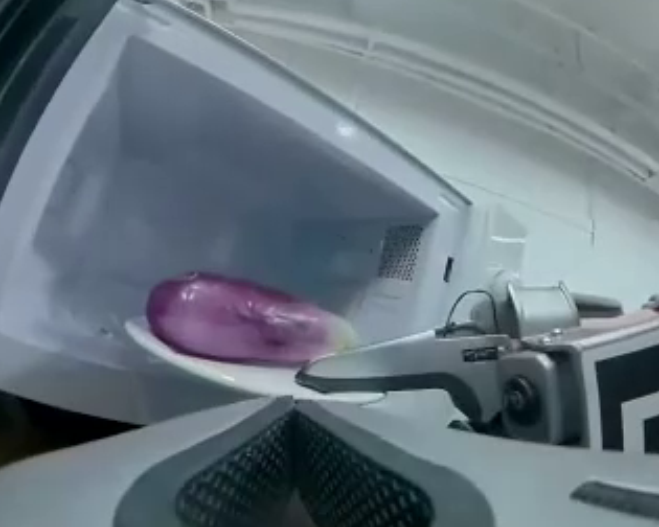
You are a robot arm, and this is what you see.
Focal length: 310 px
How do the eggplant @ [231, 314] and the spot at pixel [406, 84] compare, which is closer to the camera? The eggplant @ [231, 314].
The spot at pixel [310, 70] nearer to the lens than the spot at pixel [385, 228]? No.
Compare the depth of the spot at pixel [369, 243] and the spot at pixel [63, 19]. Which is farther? The spot at pixel [369, 243].
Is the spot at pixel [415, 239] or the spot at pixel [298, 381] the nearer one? The spot at pixel [298, 381].
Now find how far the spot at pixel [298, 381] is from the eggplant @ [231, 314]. 5.3 centimeters.
